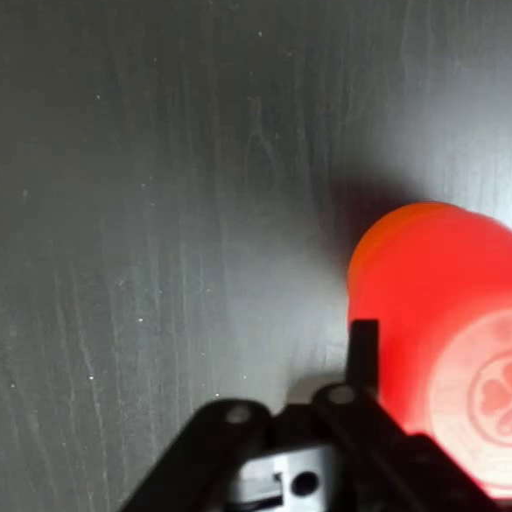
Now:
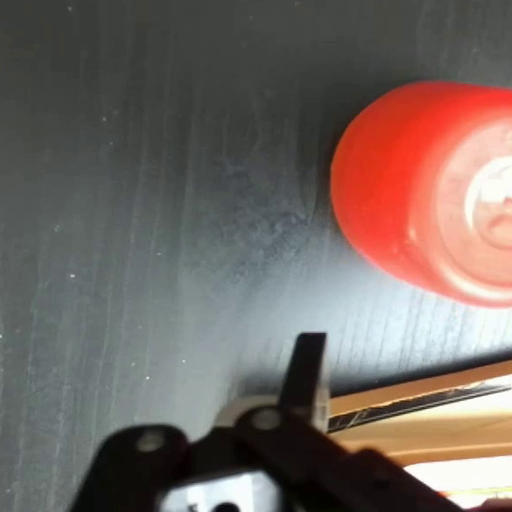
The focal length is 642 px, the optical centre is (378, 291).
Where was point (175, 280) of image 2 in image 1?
[225, 310]
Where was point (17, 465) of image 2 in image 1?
[124, 479]
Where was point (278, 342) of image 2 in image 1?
[322, 349]
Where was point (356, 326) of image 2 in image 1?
hidden
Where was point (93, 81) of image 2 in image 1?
[128, 155]
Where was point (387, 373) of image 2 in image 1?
hidden
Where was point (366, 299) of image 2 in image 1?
hidden
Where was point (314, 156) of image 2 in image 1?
[327, 185]
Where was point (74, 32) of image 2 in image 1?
[106, 117]
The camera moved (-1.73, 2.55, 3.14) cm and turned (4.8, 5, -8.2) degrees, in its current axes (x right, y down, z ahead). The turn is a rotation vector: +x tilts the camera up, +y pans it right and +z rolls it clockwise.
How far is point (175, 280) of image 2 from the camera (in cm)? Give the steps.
Same point in image 1: (225, 310)
Lens distortion: small
Without the rotation = (225, 310) rotated by (-4.8, -5, 8.2) degrees = (159, 338)
Parallax in y = 338 − 280 = 58 px
Pixels from centre = 338 − 291 = 47 px
Depth = (focal length × move down − pixels from centre × move ahead) / parallax = (642 × 2.55 − 47 × 3.14) / 58 = (1637.1 − 147.58) / 58 = 1489.52 / 58 = 25.7 cm
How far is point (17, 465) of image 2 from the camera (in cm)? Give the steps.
Same point in image 1: (124, 479)
Lens distortion: small
Without the rotation = (124, 479) rotated by (-4.8, -5, 8.2) degrees = (18, 503)
Parallax in y = 503 − 465 = 38 px
Pixels from centre = 503 − 291 = 212 px
Depth = (focal length × move down − pixels from centre × move ahead) / parallax = (642 × 2.55 − 212 × 3.14) / 38 = (1637.1 − 665.68) / 38 = 971.42 / 38 = 25.6 cm
